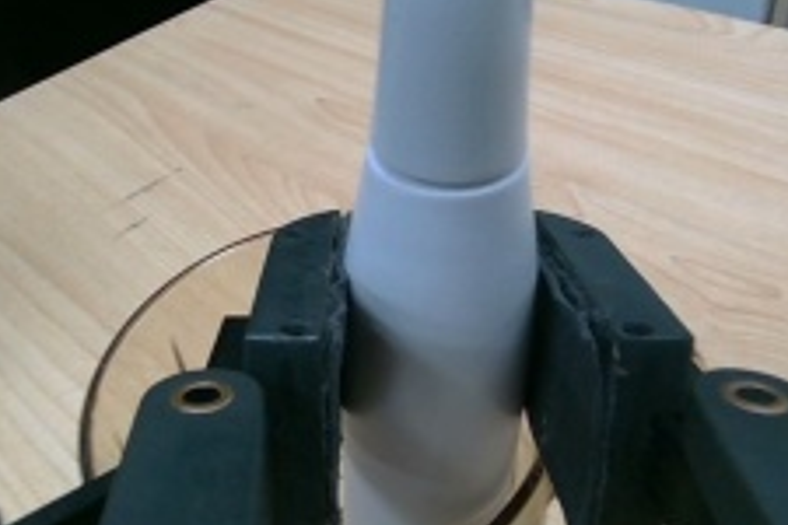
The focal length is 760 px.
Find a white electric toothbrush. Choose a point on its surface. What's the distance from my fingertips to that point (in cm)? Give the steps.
Where the fingertips would meet: pixel (426, 271), depth ≈ 11.2 cm
White electric toothbrush: pixel (443, 246), depth ≈ 8.2 cm
Forward = object depth − fingertip depth = 8.2 − 11.2 = -3.0 cm
Right of the fingertips ≈ -0.1 cm
Down from the fingertips ≈ -0.4 cm
Straight-line distance = √(forward² + right² + down²) = √((-3.0)² + (-0.1)² + (-0.4)²) = 3.0 cm
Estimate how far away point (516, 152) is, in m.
0.081
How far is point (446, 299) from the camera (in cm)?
8.4
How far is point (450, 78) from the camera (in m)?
0.075
